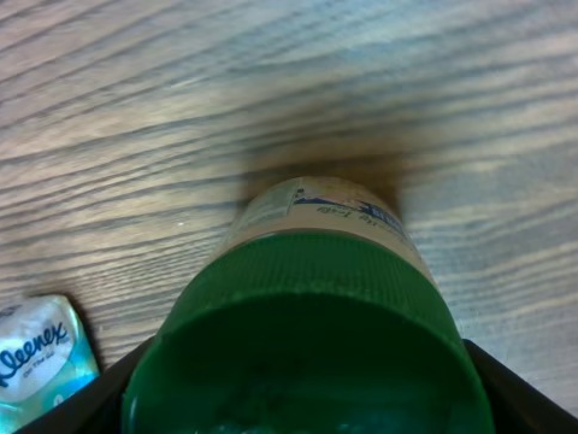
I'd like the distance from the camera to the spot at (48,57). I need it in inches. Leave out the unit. 5.6
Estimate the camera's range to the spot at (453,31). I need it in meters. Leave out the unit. 0.120
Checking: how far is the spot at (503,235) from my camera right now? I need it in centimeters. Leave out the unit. 13.6
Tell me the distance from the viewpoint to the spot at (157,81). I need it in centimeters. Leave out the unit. 14.0
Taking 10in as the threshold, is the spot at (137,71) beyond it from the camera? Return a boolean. false
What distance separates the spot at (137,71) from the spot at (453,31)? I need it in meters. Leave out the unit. 0.107
